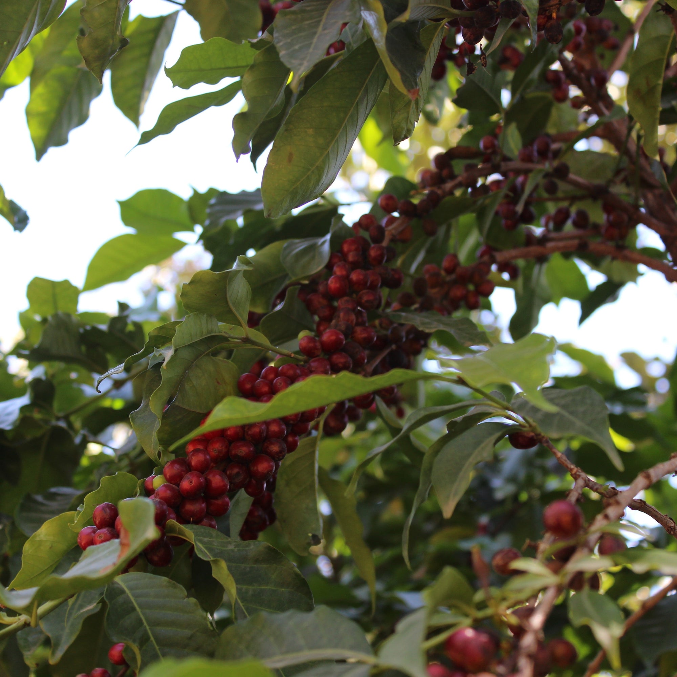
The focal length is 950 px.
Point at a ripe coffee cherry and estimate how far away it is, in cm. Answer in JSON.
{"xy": [562, 518], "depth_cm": 37.4}
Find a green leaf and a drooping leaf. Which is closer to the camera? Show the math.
Green leaf: at (300, 397), depth: about 41.5 cm
Drooping leaf: at (321, 131), depth: about 53.9 cm
Depths: 41.5 < 53.9
Answer: green leaf
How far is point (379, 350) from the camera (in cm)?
63.6
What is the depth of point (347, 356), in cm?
54.5
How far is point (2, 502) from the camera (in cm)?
70.7
